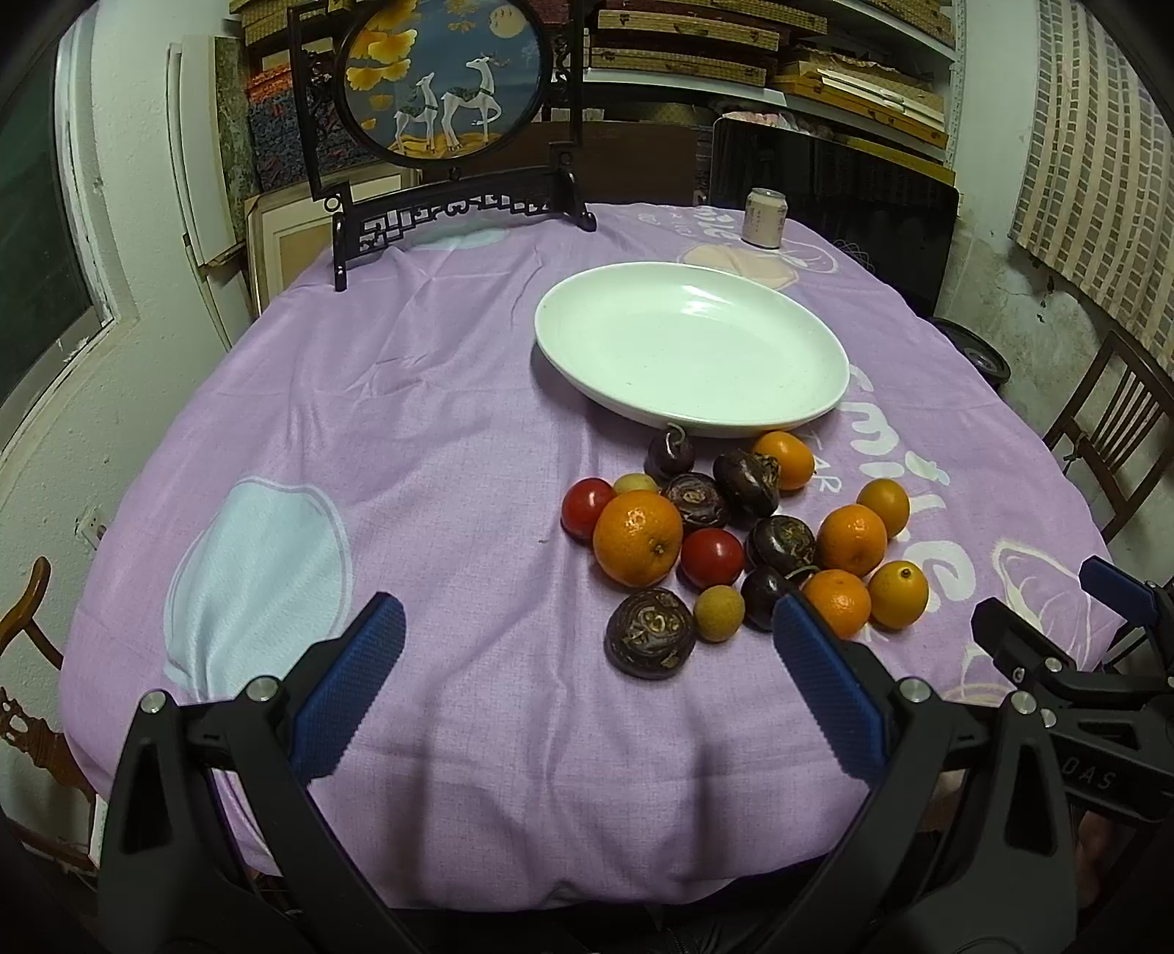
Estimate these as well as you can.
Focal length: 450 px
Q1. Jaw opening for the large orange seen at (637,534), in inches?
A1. Something like 1.6 in.

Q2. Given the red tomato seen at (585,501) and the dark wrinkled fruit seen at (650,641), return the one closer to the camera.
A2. The dark wrinkled fruit is closest.

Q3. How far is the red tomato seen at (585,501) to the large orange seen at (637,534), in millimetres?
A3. roughly 39 mm

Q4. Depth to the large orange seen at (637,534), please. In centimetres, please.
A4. Maybe 19.5 cm.

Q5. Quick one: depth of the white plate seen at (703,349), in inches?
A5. I'd estimate 14.2 in.

